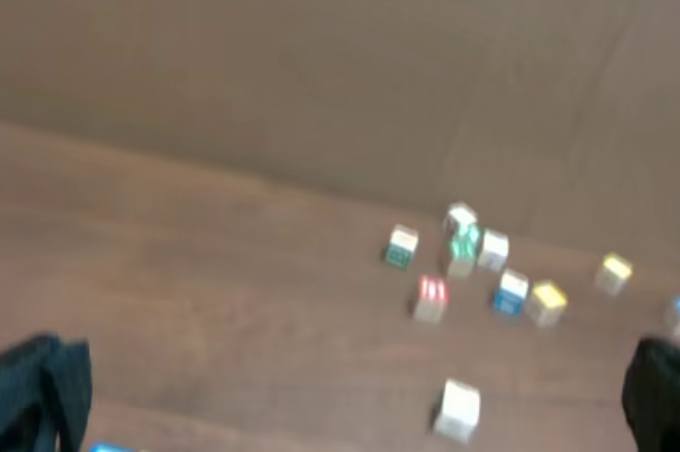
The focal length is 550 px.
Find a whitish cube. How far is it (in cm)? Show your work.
Location: (458, 410)
Edges: (451, 437), (467, 385)
Span in the image = sqrt((467 - 451)**2 + (437 - 385)**2) = 54 px
Real span ~ 4.4 cm
Depth = focal length * real span / span in the image = 550 * 4.4 / 54 = 44.8 cm
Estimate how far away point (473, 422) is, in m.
0.448
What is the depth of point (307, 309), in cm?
55.3
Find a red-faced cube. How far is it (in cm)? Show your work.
Location: (431, 299)
Edges: (430, 277), (430, 321)
Span in the image = 321 - 277 = 44 px
Real span ~ 4.6 cm
Depth = focal length * real span / span in the image = 550 * 4.6 / 44 = 57.5 cm
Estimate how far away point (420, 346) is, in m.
0.545
